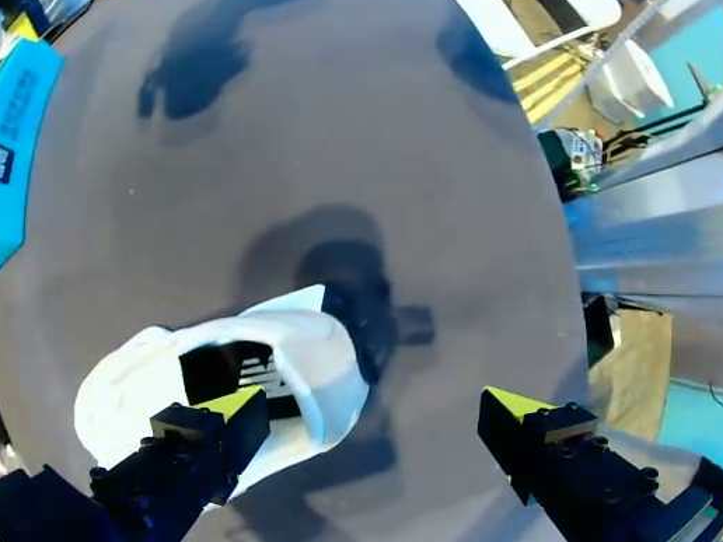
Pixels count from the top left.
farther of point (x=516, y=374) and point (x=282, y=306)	point (x=516, y=374)
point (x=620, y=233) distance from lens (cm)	39.0
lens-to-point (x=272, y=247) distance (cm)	22.1
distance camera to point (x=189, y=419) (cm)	6.3
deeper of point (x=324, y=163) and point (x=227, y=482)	point (x=324, y=163)
